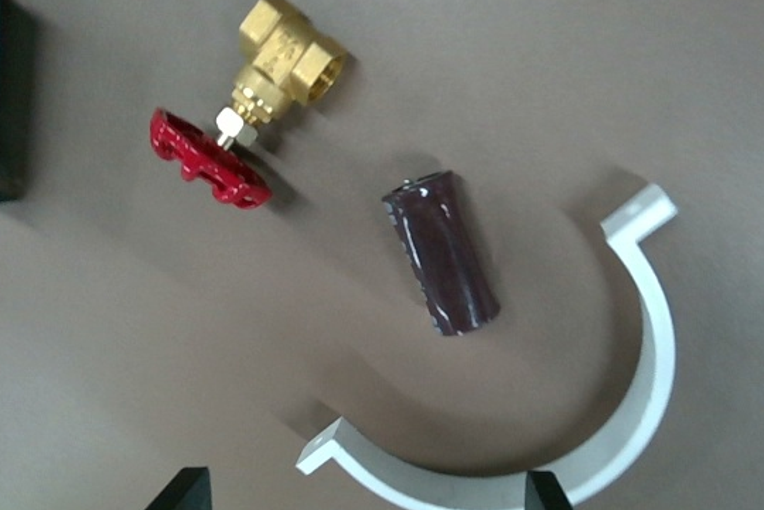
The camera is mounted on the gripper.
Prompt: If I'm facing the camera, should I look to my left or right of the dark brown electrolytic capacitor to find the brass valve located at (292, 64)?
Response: Right.

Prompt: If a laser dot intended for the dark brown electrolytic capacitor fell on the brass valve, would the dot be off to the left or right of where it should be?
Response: Left.

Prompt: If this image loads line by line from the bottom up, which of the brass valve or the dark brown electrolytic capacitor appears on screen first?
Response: The dark brown electrolytic capacitor.

